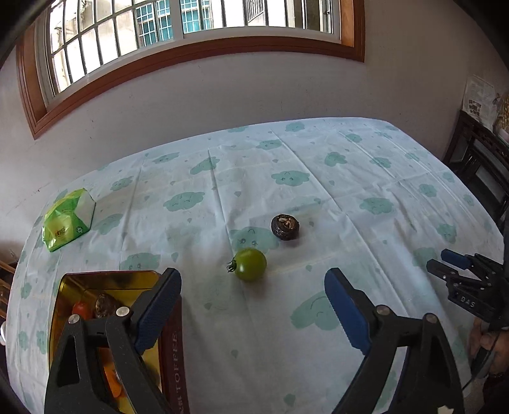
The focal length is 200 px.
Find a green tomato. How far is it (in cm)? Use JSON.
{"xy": [250, 268], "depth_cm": 19.9}
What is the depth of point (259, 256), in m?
0.204
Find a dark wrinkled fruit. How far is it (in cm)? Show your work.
Location: (285, 226)
Edges: (270, 225), (299, 229)
Size in the image = sqrt((299 - 270)**2 + (229 - 225)**2) = 29 px
Actual size ~ 3.6 cm
Depth = focal length * actual size / size in the image = 200 * 3.6 / 29 = 24.8 cm
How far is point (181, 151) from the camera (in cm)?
43.9
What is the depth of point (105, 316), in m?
0.159
